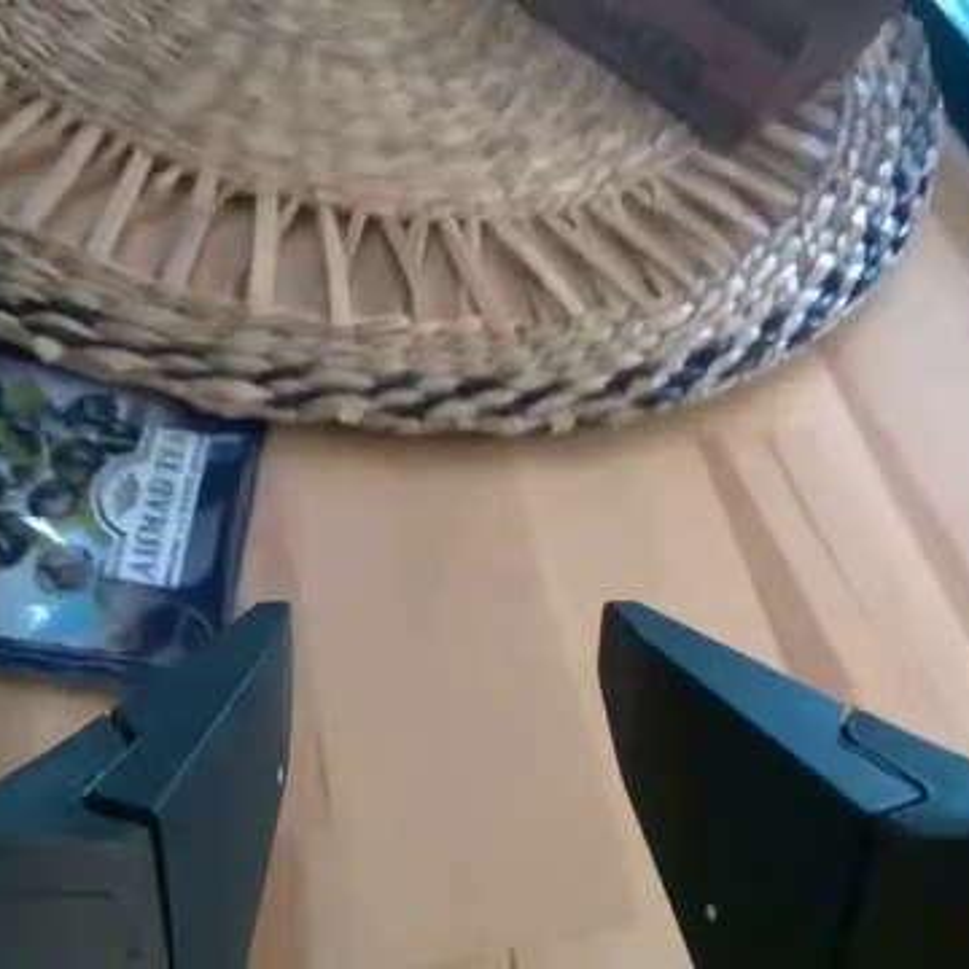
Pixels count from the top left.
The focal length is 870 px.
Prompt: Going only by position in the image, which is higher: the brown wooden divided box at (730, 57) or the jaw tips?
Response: the brown wooden divided box at (730, 57)

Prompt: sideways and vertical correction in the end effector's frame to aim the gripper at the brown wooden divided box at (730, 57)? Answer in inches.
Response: right by 3 in and up by 3 in

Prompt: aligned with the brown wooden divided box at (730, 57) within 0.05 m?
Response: no

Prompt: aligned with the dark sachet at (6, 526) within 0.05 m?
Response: no

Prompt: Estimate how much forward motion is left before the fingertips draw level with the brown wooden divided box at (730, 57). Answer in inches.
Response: roughly 6 in

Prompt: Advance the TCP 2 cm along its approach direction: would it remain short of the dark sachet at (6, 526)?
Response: yes

